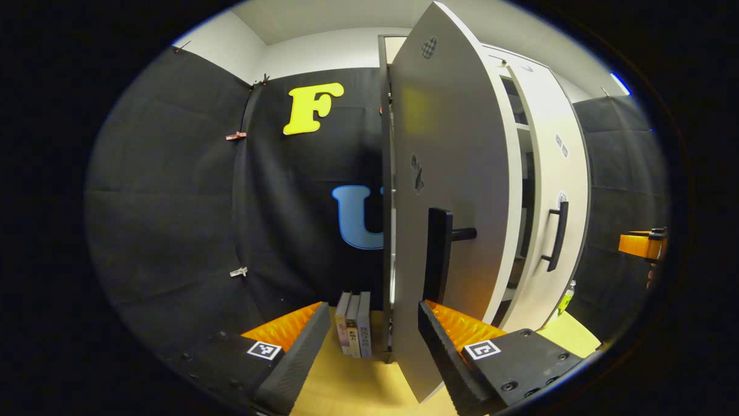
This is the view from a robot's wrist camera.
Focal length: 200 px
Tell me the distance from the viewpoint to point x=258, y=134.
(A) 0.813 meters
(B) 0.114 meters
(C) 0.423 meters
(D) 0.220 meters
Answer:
(A) 0.813 meters
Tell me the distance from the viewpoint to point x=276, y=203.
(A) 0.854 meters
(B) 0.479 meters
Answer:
(A) 0.854 meters
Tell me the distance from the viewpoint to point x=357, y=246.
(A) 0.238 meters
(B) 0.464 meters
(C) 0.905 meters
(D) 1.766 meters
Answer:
(C) 0.905 meters
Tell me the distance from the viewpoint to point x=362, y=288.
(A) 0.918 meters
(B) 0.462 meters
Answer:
(A) 0.918 meters
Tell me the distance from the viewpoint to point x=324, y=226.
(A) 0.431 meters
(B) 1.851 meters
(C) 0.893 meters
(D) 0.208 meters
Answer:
(C) 0.893 meters
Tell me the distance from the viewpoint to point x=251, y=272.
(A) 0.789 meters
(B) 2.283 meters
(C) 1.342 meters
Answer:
(A) 0.789 meters
